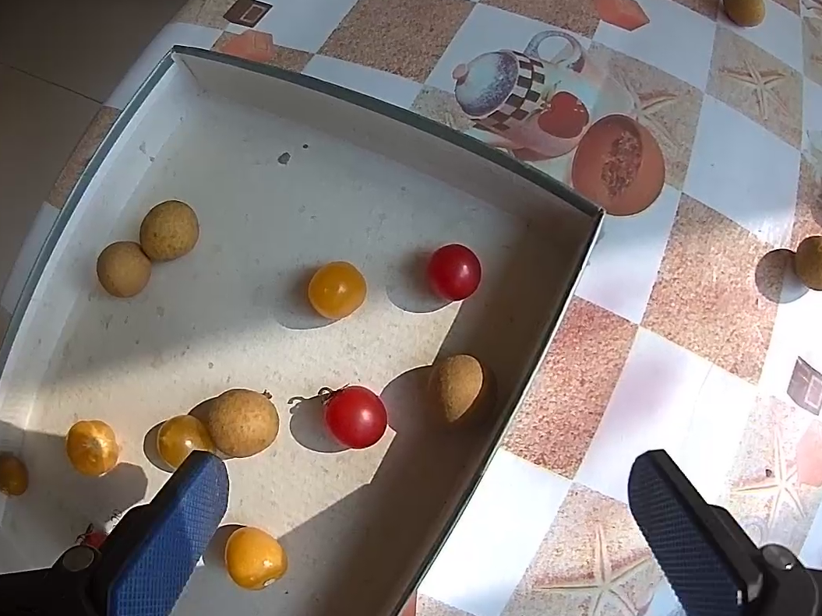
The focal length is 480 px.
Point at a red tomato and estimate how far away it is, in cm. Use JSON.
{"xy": [453, 270], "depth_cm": 16.7}
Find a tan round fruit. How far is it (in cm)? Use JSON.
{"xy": [241, 425], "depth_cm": 15.5}
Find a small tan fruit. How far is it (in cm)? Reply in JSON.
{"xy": [125, 270], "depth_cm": 17.1}
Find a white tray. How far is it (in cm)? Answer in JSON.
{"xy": [298, 172], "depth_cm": 19.6}
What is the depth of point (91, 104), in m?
0.916
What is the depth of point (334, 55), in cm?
21.2
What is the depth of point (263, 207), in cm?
19.4
